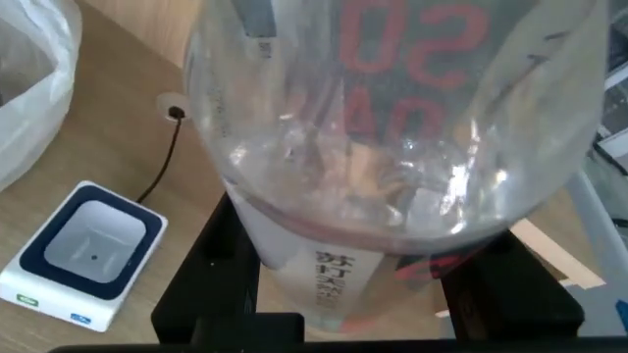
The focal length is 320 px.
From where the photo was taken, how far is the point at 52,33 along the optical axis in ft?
1.257

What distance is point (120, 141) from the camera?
39.6cm

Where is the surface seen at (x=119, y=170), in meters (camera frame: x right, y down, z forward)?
(-0.233, -0.007, 0.381)

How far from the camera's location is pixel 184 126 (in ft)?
1.509

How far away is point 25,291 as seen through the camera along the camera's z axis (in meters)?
0.270

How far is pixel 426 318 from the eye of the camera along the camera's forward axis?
0.579 metres

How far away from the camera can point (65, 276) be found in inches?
11.02

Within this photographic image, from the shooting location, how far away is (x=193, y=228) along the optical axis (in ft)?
1.321

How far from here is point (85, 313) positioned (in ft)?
0.942

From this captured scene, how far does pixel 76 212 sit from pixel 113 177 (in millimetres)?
75

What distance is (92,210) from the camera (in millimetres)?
314

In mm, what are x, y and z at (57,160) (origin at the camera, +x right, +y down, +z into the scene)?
(-281, -17, 348)

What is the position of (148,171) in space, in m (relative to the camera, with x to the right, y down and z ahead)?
(-0.207, -0.006, 0.401)
